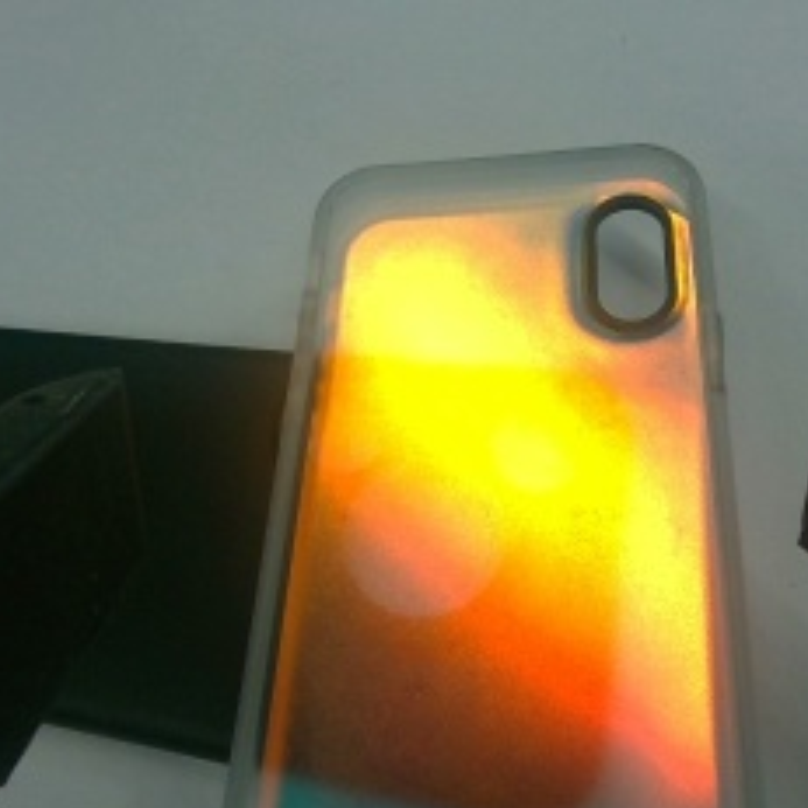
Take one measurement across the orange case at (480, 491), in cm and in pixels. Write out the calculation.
Actual span ≈ 8.3 cm
Edge pixels: (274, 491), (732, 491)
Apparent span = 732 − 274 = 458 px
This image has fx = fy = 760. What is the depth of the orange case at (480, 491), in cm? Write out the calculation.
Distance = focal length × actual span / apparent span = 760 × 8.3 / 458 = 13.8 cm
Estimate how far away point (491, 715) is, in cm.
11.9
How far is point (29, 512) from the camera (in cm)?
7.1
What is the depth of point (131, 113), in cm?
21.0
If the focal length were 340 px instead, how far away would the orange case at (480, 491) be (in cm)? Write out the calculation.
Distance = focal length × actual span / apparent span = 340 × 8.3 / 458 = 6.2 cm
